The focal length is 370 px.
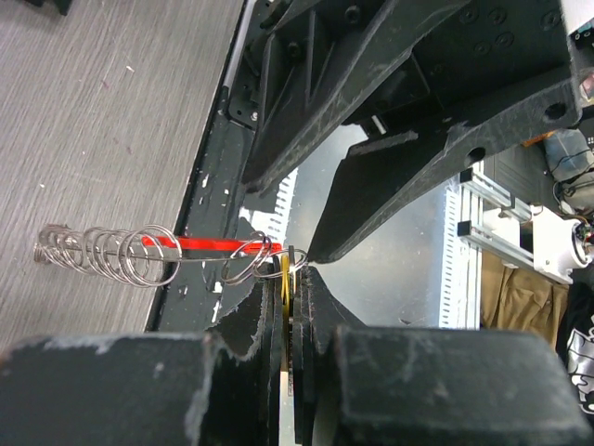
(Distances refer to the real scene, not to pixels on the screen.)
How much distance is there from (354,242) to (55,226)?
12.07 inches

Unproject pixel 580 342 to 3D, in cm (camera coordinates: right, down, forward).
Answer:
(67.0, 27.8, 85.4)

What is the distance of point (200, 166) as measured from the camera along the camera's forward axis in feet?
1.408

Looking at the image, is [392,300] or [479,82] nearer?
[479,82]

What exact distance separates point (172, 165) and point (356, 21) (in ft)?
1.036

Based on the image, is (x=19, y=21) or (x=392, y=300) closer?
(x=19, y=21)

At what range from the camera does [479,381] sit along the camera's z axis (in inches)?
1.24

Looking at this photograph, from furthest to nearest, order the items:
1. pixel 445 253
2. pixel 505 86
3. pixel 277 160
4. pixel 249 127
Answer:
1. pixel 445 253
2. pixel 249 127
3. pixel 505 86
4. pixel 277 160

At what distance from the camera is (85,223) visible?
350 mm

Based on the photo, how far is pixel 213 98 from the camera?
0.452 m

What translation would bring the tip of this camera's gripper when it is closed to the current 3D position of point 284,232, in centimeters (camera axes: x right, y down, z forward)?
(-1.4, -0.8, 32.9)

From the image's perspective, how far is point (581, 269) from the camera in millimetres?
900

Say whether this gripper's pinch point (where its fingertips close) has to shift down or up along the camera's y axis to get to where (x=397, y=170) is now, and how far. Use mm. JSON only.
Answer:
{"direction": "up", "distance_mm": 41}

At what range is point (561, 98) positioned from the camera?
13.6 centimetres

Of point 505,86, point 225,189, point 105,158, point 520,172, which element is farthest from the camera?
point 520,172

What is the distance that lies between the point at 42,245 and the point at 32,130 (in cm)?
10.9

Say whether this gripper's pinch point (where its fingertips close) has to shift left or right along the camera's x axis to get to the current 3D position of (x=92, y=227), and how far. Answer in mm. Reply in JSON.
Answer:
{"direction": "left", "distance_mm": 194}

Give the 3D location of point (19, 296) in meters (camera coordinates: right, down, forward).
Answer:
(-0.242, 0.062, 0.313)

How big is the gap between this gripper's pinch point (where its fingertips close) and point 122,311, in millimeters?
277

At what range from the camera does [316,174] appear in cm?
52.6

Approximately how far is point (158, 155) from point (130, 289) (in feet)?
0.481

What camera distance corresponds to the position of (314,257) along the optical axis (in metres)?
0.150

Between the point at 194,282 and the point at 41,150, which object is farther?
the point at 194,282

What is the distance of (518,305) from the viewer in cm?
91.7

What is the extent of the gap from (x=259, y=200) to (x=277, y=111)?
1.054ft

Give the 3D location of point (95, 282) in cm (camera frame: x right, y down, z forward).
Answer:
(-19.5, 5.5, 34.7)

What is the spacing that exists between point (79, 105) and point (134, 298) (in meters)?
0.202
